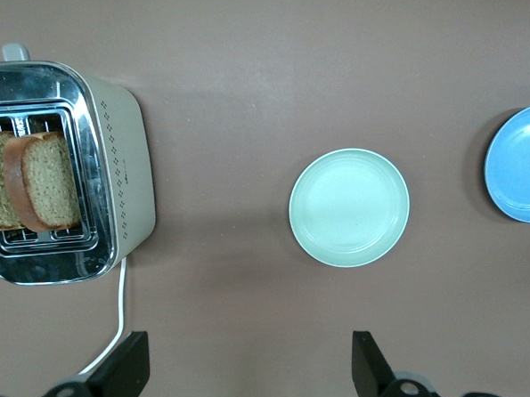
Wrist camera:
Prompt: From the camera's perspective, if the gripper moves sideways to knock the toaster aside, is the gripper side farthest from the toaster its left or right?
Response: right

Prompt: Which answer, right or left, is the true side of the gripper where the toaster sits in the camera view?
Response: left

